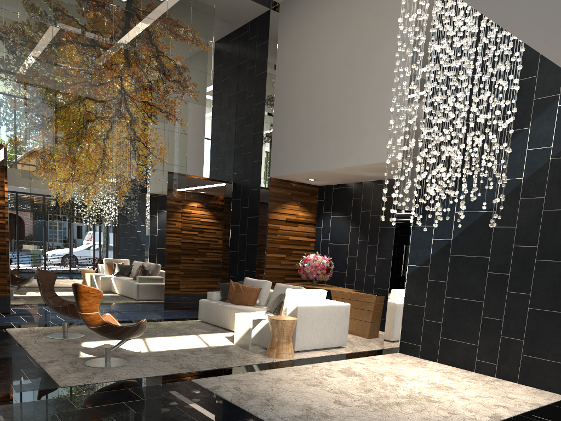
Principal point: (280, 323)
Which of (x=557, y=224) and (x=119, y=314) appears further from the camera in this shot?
(x=119, y=314)

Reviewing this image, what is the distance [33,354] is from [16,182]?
3898 millimetres

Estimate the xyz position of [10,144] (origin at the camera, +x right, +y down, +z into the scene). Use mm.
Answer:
(-4424, -2928, 7730)

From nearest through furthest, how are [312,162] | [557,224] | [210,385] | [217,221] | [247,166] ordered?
[210,385] → [557,224] → [312,162] → [247,166] → [217,221]

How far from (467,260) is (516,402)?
204 centimetres

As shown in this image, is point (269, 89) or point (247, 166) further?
point (247, 166)

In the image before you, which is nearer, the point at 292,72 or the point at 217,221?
the point at 292,72

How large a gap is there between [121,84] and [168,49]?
112cm

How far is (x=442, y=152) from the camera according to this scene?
6.30 meters

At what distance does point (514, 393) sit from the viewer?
5.19 metres

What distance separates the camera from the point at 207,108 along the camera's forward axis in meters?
9.72

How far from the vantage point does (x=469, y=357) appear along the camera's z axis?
6.13m

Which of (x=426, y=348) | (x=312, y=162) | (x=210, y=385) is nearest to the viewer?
(x=210, y=385)

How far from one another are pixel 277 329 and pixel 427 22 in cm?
463

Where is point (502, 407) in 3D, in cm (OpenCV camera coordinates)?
(219, 82, 467)

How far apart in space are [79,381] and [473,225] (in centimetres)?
498

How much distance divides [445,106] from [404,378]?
2925 mm

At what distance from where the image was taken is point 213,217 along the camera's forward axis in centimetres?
1346

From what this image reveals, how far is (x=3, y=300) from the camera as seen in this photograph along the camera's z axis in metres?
9.77

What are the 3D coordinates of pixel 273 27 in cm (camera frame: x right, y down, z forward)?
(-13, -566, 900)

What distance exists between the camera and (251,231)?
390 inches

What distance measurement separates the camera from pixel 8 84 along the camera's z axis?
6.82m

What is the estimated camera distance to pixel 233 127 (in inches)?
400
